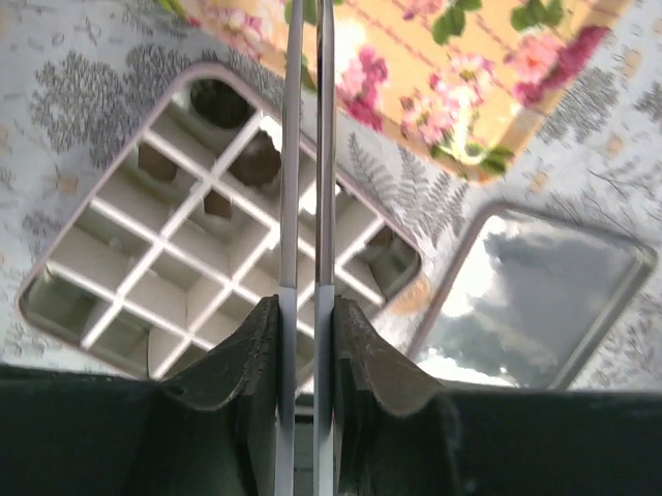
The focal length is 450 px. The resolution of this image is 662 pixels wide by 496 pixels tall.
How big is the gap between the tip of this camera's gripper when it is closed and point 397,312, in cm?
23.1

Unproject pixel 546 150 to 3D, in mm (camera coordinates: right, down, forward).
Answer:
(157, -71, 329)

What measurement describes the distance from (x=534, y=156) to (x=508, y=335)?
16.7 cm

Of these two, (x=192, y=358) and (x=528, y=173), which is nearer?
(x=192, y=358)

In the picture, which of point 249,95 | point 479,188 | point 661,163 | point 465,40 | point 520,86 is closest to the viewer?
point 249,95

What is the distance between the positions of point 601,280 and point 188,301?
352 mm

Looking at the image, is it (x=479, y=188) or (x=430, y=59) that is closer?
(x=430, y=59)

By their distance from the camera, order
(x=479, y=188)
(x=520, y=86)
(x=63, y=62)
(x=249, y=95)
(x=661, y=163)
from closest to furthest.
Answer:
(x=249, y=95) < (x=63, y=62) < (x=520, y=86) < (x=479, y=188) < (x=661, y=163)

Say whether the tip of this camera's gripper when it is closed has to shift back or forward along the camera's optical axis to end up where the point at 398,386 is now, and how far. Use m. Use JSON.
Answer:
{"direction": "back", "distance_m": 0.073}

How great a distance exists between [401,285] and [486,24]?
0.17 metres

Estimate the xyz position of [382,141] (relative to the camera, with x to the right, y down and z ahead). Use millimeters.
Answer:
(34, -71, 299)

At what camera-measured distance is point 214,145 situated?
26.5cm

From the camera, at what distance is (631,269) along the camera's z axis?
40.3cm

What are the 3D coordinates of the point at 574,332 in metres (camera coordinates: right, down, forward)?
(0.231, 0.080, 0.426)

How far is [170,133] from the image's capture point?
22.9cm

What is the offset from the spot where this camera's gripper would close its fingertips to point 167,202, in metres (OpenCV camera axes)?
(-0.085, -0.046, 0.097)

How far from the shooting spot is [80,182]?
10.55 inches

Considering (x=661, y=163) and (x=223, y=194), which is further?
(x=661, y=163)

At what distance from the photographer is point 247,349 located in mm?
96

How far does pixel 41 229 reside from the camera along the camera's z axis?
275 millimetres

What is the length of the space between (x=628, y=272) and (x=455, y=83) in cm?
25.4

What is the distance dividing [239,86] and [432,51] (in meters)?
0.13

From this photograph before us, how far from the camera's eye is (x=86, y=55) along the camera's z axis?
239 mm

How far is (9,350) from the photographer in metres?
0.31

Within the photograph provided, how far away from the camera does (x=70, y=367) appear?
12.84 inches

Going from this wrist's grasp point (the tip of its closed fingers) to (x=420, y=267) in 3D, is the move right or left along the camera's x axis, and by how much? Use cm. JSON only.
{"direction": "right", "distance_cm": 6.3}

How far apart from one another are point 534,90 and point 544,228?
0.372 feet
